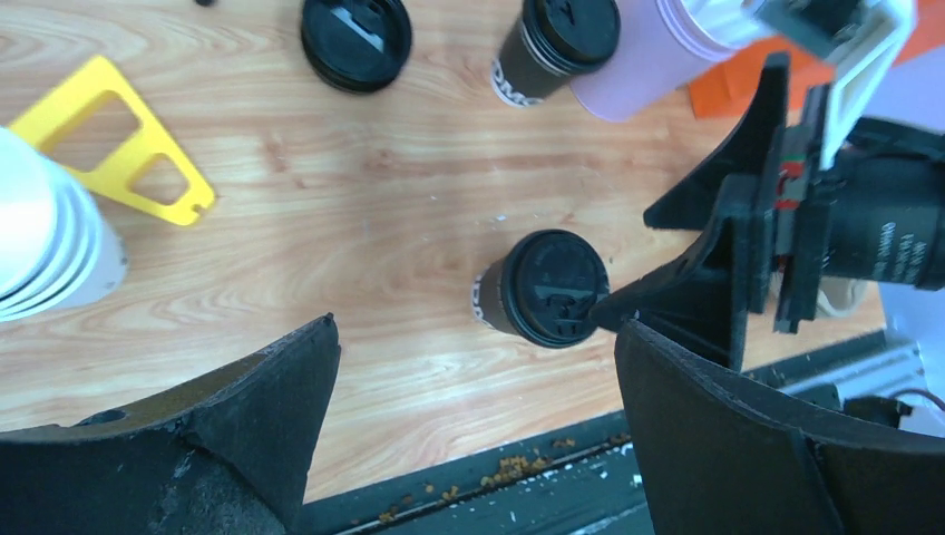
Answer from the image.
Question: What direction, left or right, puts the gripper in line with the black lid at (356, 30)?
Answer: left

Question: What direction, left or right, puts the gripper in line with the cup at (539, 289)?
Answer: right

Question: In the direction the gripper is pointing, how far off is the black lid at (356, 30), in mm?
Answer: 334 mm

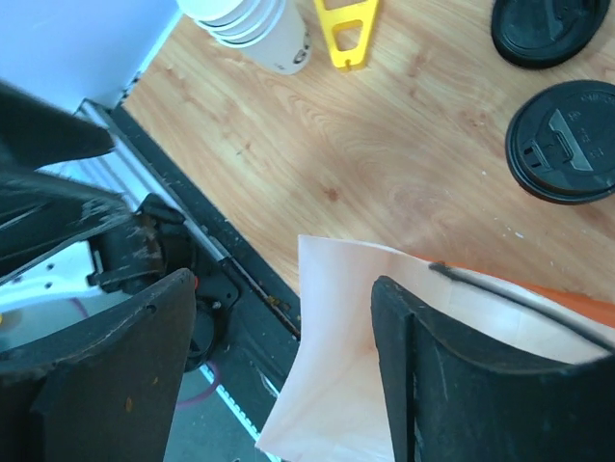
Question: What direction, left or right, puts the gripper in line with the black lid at (579, 130)?
Answer: right

Question: In the direction the gripper is pointing, how far off is the black lid at (579, 130), in mm?
Answer: 158 mm

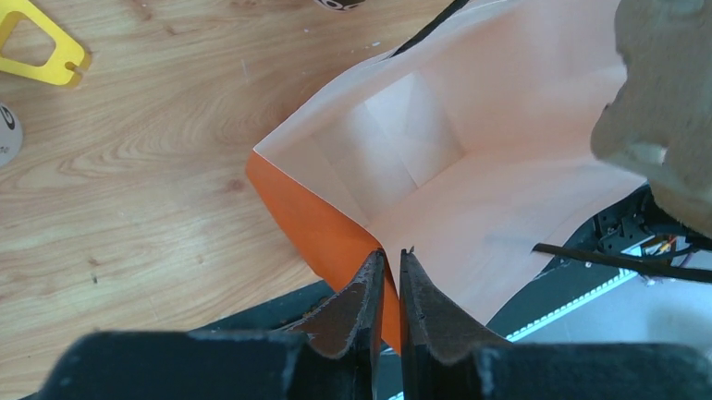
Question: What direction, left or right, puts the gripper in line with the bag at (430, 158)?
Answer: right

Question: In the direction the gripper is pointing, how far off is the bag at (430, 158), in mm?
Answer: 206 mm

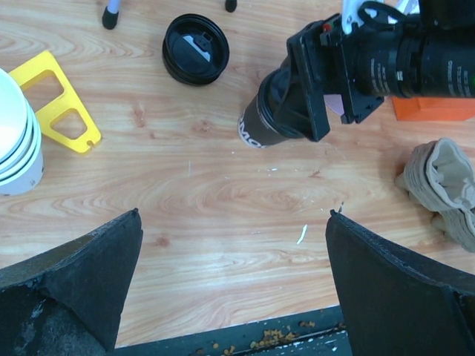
Question: What direction, left or right, puts the gripper in line with the black lid at (194, 41)?
Answer: left

Question: In the direction the gripper is pointing, how far off is the black lid at (194, 41), in mm?
Answer: 355 mm

